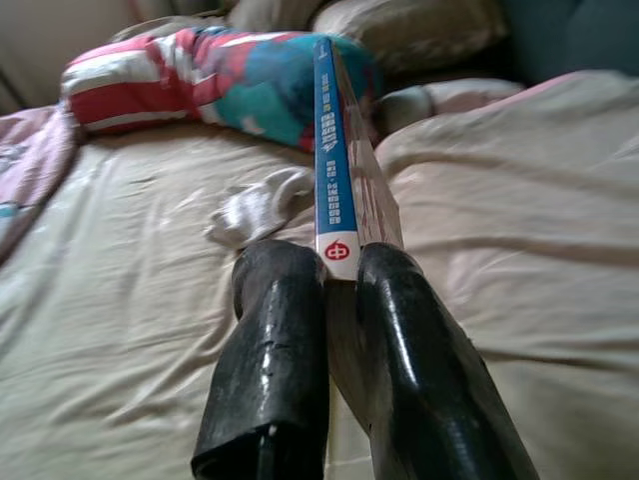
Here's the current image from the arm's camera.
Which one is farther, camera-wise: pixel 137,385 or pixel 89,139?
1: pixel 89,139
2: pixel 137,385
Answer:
1: pixel 89,139
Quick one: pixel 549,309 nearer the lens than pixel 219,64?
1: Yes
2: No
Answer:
1: Yes
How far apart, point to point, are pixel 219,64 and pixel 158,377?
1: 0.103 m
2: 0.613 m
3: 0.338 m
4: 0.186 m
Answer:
2: 0.613 m
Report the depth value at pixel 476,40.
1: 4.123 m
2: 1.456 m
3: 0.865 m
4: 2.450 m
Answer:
3: 0.865 m
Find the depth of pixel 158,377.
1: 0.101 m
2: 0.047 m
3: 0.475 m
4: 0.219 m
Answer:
3: 0.475 m
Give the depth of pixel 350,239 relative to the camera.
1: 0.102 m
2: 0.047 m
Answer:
1: 0.102 m
